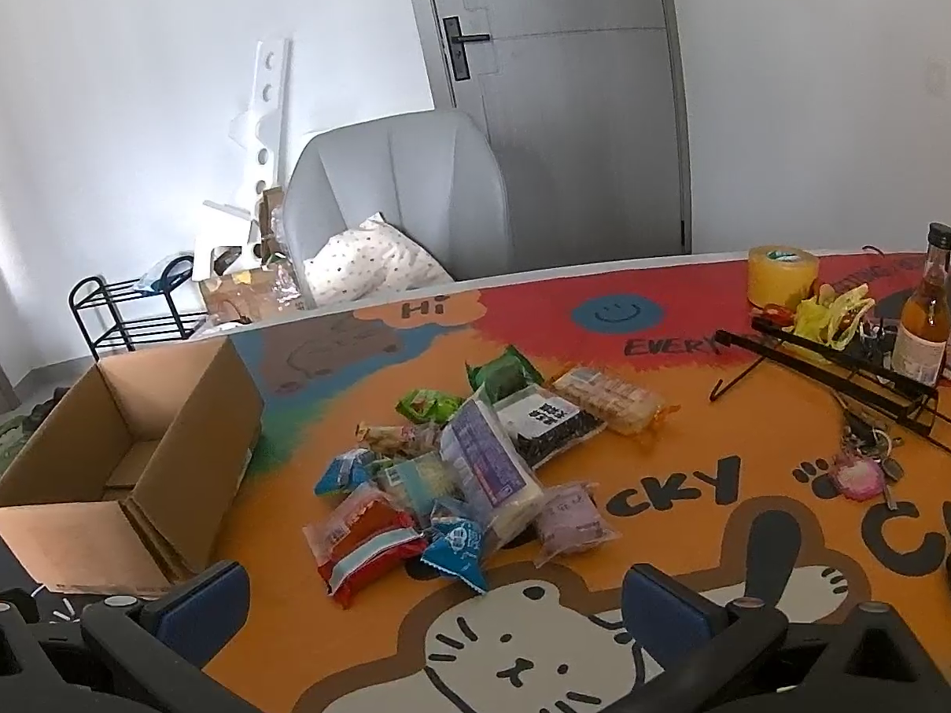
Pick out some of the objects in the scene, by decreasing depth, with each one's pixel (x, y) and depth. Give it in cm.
- black metal rack: [94, 291], 225.6 cm
- gray chair: [434, 177], 115.5 cm
- yellow tape roll: [784, 277], 50.0 cm
- green snack bag: [507, 375], 47.9 cm
- green snack bag: [422, 406], 47.4 cm
- blue snack bag: [347, 472], 41.1 cm
- red snack bag: [368, 534], 37.8 cm
- white purple snack package: [501, 492], 35.3 cm
- blue snack bag: [456, 553], 33.7 cm
- pink keychain: [857, 479], 33.1 cm

